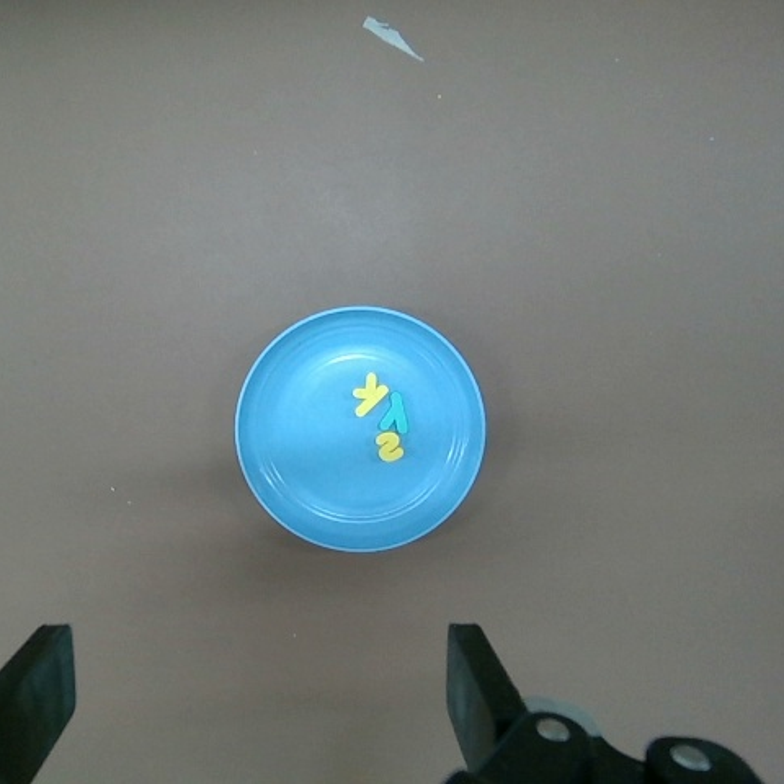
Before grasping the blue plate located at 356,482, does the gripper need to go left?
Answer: no
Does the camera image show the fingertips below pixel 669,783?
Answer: no
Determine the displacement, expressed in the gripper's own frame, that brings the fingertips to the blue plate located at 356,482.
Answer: right by 55 mm / down by 38 mm / forward by 357 mm
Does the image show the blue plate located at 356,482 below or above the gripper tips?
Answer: above
